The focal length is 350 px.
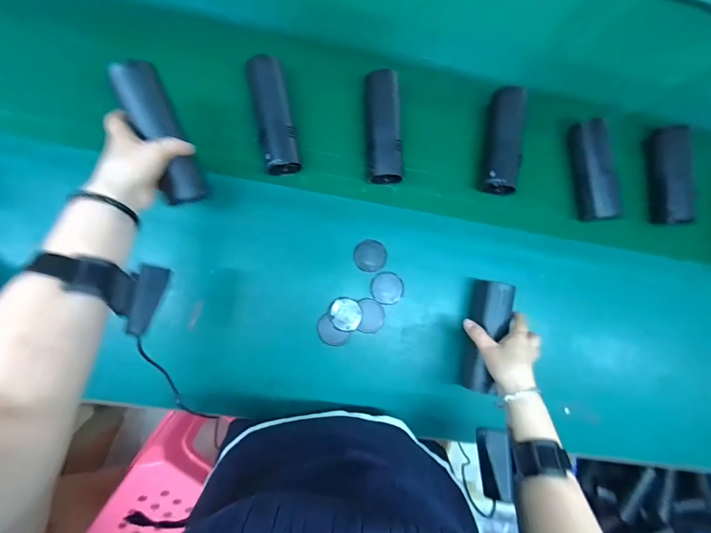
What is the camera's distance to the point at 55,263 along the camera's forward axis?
0.298 metres

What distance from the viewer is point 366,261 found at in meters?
0.548

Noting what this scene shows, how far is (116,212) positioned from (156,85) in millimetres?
186

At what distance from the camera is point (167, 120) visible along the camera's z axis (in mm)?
438

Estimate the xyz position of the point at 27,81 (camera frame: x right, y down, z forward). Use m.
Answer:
(-0.510, -0.287, 0.552)

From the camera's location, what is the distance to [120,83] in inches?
15.87

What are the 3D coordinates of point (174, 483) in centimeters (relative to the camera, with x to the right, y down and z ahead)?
(-37.8, 45.3, 74.0)

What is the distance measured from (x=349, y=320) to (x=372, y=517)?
331 millimetres

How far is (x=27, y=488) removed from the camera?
0.215 meters

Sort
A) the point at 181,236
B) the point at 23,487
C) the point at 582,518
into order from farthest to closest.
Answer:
1. the point at 181,236
2. the point at 582,518
3. the point at 23,487

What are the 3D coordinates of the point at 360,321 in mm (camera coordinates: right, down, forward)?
(8, 83, 537)

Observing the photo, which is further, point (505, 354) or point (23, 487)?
point (505, 354)

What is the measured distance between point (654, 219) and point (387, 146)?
498 millimetres

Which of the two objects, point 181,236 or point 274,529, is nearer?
point 274,529

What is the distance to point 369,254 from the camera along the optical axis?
548 mm

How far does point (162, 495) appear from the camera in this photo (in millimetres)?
728

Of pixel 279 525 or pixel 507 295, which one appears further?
pixel 507 295

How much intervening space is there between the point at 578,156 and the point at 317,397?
1.933 feet

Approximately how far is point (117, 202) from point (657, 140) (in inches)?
32.69

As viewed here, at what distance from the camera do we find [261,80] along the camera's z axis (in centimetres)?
51.2

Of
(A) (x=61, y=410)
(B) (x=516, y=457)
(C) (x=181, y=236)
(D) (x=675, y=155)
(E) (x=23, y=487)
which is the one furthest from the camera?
(D) (x=675, y=155)

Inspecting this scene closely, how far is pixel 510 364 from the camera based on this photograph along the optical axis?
1.451 ft

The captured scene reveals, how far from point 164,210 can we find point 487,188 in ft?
1.627
